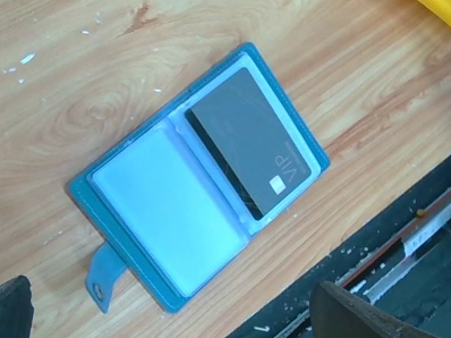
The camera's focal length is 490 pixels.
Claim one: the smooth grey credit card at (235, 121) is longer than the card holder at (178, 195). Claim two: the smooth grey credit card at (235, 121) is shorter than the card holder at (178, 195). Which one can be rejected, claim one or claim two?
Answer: Claim one
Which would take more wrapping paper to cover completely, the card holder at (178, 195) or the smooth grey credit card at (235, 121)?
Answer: The card holder
